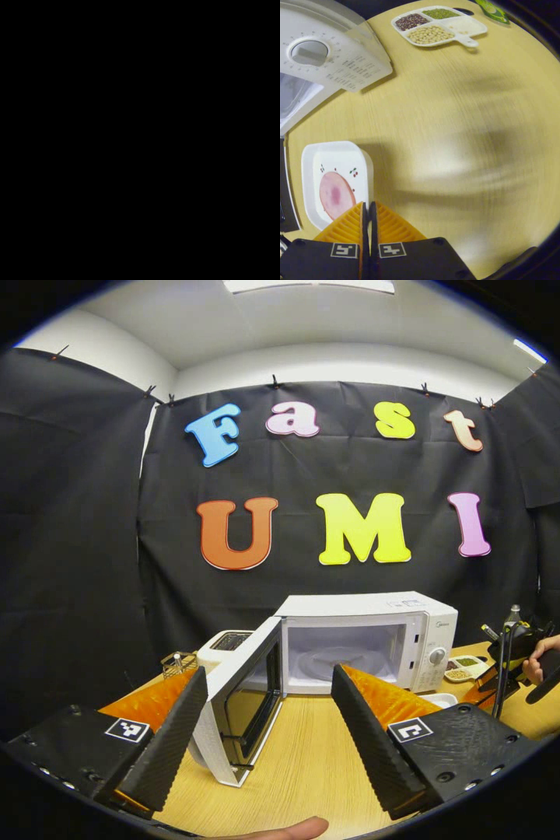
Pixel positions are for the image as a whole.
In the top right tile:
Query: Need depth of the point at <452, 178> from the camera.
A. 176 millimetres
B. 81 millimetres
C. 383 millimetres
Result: A
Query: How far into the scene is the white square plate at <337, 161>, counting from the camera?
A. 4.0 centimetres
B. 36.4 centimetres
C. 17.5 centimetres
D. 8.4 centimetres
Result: C
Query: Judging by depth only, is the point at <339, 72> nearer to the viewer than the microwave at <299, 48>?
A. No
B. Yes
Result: A
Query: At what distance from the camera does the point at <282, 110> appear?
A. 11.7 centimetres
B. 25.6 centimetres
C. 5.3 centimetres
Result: B
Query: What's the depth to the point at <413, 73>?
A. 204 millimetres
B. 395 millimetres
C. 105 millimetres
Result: A
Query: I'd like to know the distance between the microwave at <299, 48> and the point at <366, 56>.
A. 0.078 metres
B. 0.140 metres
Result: A
